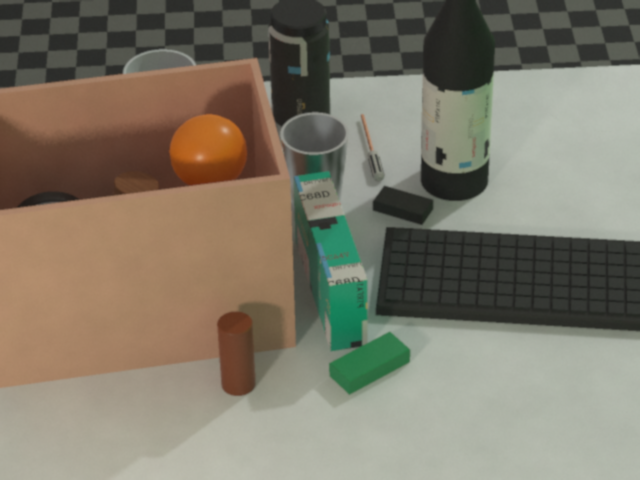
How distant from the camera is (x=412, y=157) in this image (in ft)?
7.430

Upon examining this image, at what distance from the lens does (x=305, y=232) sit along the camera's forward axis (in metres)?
2.072

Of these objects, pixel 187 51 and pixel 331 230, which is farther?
pixel 187 51

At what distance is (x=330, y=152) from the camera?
2.105 meters

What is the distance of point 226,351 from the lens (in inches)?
76.44

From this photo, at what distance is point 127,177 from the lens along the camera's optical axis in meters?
2.029

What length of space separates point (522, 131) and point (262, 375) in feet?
1.608

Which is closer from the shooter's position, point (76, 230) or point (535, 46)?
point (76, 230)

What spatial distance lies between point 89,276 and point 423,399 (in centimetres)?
35.0

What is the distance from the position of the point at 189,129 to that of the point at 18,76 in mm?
1793

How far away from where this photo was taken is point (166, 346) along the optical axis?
1.999 m

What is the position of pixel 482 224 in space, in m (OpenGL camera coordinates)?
(0.177, 0.017, -2.174)

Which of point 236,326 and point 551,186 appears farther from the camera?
point 551,186

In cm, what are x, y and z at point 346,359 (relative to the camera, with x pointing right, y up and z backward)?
(2.6, -11.9, -198.9)

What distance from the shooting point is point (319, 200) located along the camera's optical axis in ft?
6.777

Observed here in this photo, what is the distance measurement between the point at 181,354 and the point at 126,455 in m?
0.136

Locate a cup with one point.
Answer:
[315,147]

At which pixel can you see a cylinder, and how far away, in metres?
(236, 353), 1.940 metres

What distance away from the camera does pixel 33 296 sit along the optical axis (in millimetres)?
1925
